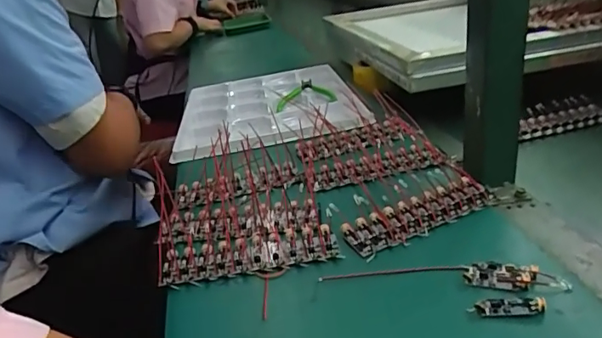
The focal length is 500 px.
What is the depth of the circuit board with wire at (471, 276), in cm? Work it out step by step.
Edges: (325, 276), (571, 290)
Physical span ≈ 19.4 cm
Span in pixels = √((571 - 325)² + (290 - 276)²) = 246 px
Distance from the camera = focal length · physical span / span in pixels = 500 · 19.4 / 246 = 39.4 cm
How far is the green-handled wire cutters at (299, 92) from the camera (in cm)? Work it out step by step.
Edges: (275, 109), (336, 97)
Physical span ≈ 10.4 cm
Span in pixels = √((336 - 275)² + (109 - 97)²) = 62 px
Distance from the camera = focal length · physical span / span in pixels = 500 · 10.4 / 62 = 83.9 cm
